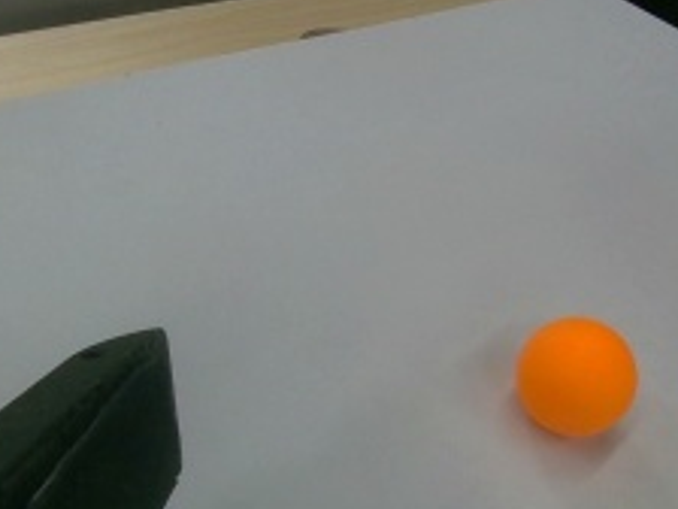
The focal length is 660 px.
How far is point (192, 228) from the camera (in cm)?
26.9
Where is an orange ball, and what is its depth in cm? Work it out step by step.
Position in the image: (579, 371)
Edge pixels: (519, 378), (637, 378)
Apparent size = 637 - 519 = 118 px
Actual size ≈ 3.8 cm
Distance = focal length · actual size / apparent size = 660 · 3.8 / 118 = 21.3 cm
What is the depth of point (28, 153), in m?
0.282
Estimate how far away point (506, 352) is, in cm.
25.3
